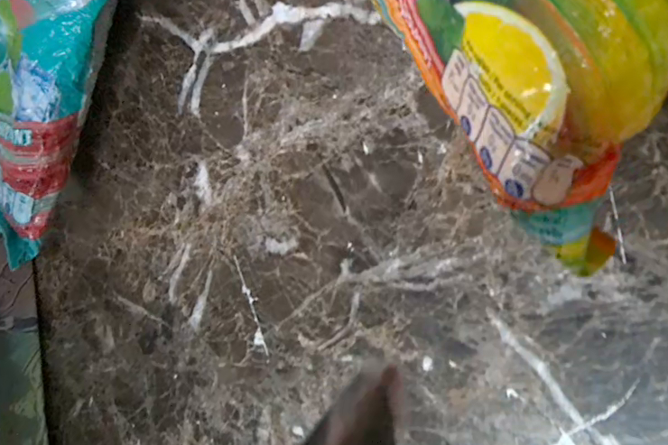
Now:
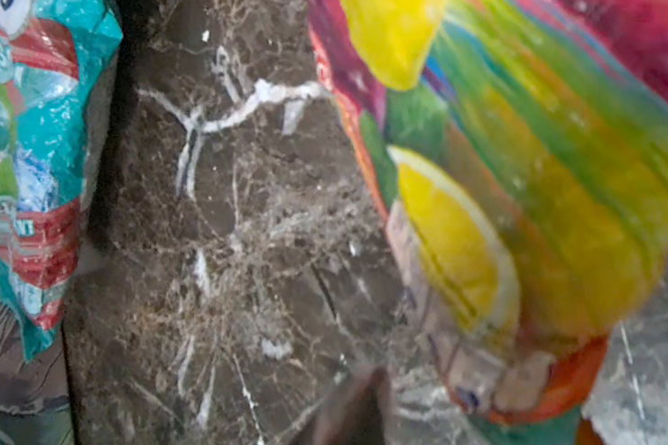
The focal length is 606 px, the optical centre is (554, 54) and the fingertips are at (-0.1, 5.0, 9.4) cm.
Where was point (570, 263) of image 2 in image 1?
[607, 73]
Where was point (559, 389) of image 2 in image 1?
[582, 186]
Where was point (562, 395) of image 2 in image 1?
[585, 190]
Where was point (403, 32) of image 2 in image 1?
out of view
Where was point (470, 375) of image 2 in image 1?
[519, 170]
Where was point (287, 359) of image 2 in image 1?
[292, 253]
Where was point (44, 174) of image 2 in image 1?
[48, 85]
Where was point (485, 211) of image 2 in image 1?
[546, 35]
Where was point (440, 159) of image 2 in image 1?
[509, 2]
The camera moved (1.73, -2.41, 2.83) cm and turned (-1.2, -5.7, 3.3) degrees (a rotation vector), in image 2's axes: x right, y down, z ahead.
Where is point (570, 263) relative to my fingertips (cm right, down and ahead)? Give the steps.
Same point in image 1: (607, 73)
Lens distortion: small
Corrected for the turn = (607, 73) rotated by (1.2, 5.7, -3.3) degrees = (669, 56)
Shift in y = 56 − 263 = -207 px
Pixels from centre = 56 − 54 = 2 px
Depth = (focal length × move down − pixels from centre × move ahead) ÷ shift = (606 × (-2.41) − 2 × 2.83) ÷ (-207) = (-1460.46 − 5.66) ÷ (-207) = -1466.12 ÷ (-207) = 7.1 cm
Right of the camera = (x − centre x) × depth ÷ focal length = (570 − 554) × 7.1 ÷ 606 = 0.2 cm
Down from the camera = (y − centre y) × depth ÷ focal length = (263 − 54) × 7.1 ÷ 606 = 2.4 cm
From the fingertips = (right, down, depth) − fingertips = (0.2, 2.4, 7.1) − (-0.1, 5.0, 9.4) = (0.3, -2.6, -2.3) cm
Is that point where the fingertips would close? no
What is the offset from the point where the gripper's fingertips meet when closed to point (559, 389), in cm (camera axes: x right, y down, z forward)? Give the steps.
Same point in image 1: (582, 186)
Lens distortion: small
Corrected for the turn = (582, 186) rotated by (1.2, 5.7, -3.3) degrees = (650, 170)
Shift in y = 170 − 389 = -219 px
Pixels from centre = 170 − 54 = 116 px
Depth = (focal length × move down − pixels from centre × move ahead) ÷ shift = (606 × (-2.41) − 116 × 2.83) ÷ (-219) = (-1460.46 − 328.28) ÷ (-219) = -1788.74 ÷ (-219) = 8.2 cm
Right of the camera ≈ 0.1 cm
Down from the camera ≈ 4.2 cm
From the fingertips = (right, down, depth) − fingertips = (0.1, 4.2, 8.2) − (-0.1, 5.0, 9.4) = (0.2, -0.8, -1.2) cm
Is that point where the fingertips would close? maybe
